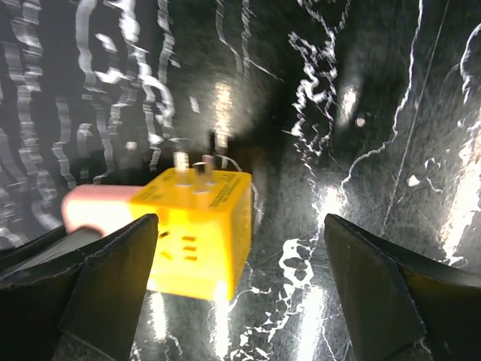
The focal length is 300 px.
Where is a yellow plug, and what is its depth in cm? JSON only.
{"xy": [201, 203], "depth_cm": 15.2}
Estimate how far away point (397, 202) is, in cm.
18.3
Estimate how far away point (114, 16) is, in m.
0.179
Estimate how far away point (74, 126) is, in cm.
21.6
